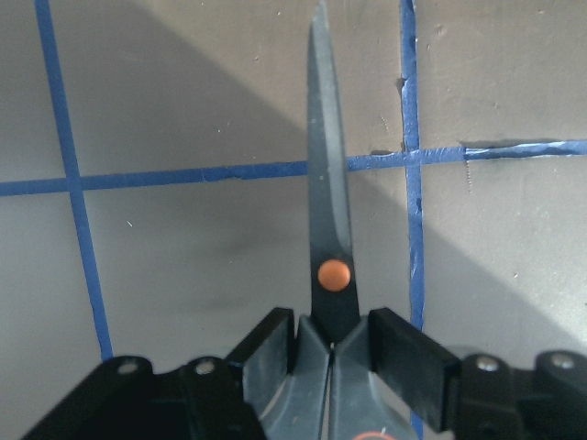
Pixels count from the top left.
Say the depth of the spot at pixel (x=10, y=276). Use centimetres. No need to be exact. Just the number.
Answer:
32
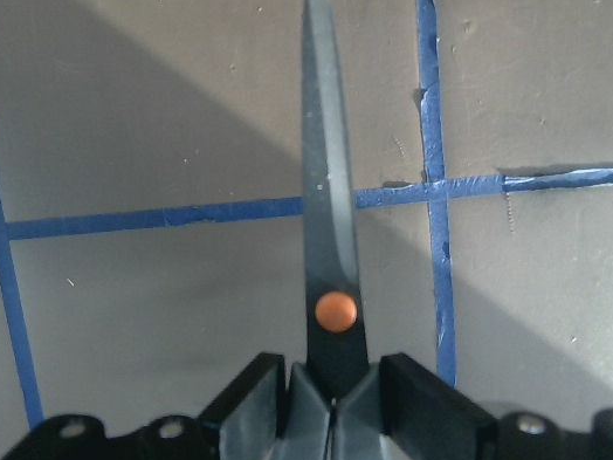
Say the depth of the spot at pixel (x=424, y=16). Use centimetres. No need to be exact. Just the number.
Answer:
28
